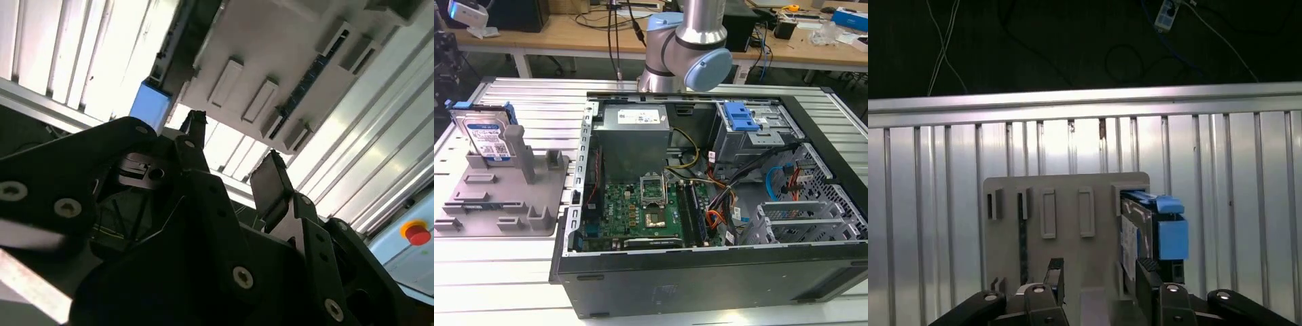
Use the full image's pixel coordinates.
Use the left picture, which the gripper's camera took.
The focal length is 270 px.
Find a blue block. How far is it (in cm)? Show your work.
Pixel: (150, 102)
Edge pixels: (134, 99), (165, 112)
Apparent size = √((165 − 134)² + (112 − 99)²) = 34 px
Real size ≈ 2.0 cm
Distance from the camera = focal length × real size ÷ apparent size = 270 × 2.0 ÷ 34 = 15.9 cm
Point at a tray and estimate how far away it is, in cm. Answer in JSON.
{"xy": [271, 55], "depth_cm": 29.4}
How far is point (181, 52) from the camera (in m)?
0.155
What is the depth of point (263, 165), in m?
0.153
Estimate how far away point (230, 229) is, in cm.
7.5
